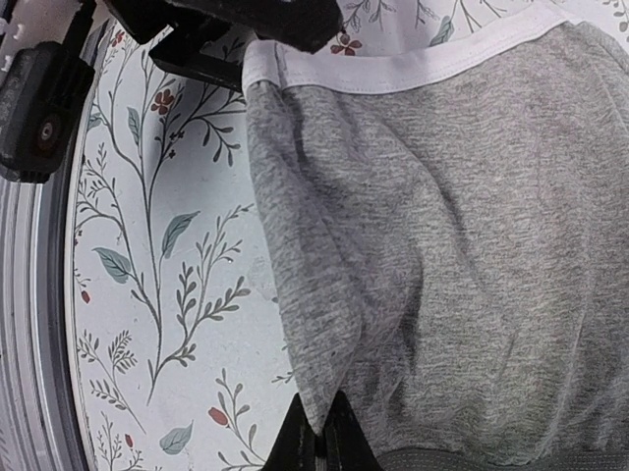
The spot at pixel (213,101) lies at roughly 15.7 centimetres from the camera.
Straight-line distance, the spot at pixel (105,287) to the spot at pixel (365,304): 14.0 centimetres.
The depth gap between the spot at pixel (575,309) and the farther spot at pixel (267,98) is 3.6 centimetres.
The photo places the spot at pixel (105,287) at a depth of 15.8 centimetres.
